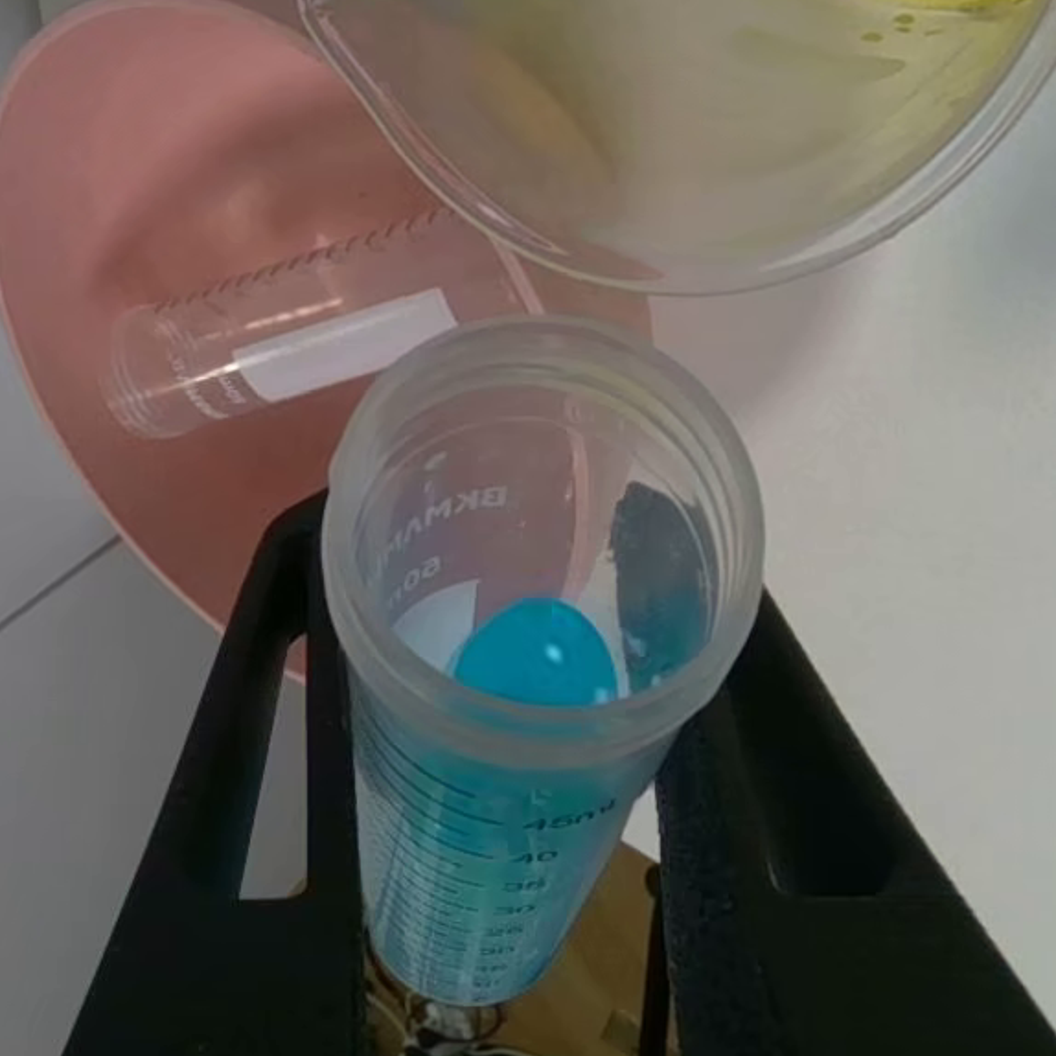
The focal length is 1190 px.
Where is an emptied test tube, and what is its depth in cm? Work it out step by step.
Position in the image: (319, 319)
Endpoints: (287, 261), (328, 385)
Span in the image = √((328 − 287)² + (385 − 261)²) = 131 px
True span ≈ 2.6 cm
Distance from the camera = focal length × true span / span in the image = 1190 × 2.6 / 131 = 23.6 cm
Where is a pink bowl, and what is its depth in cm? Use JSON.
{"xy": [188, 148], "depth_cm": 25.4}
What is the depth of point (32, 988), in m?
0.532
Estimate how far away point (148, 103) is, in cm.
23.6
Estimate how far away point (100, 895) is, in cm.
55.2
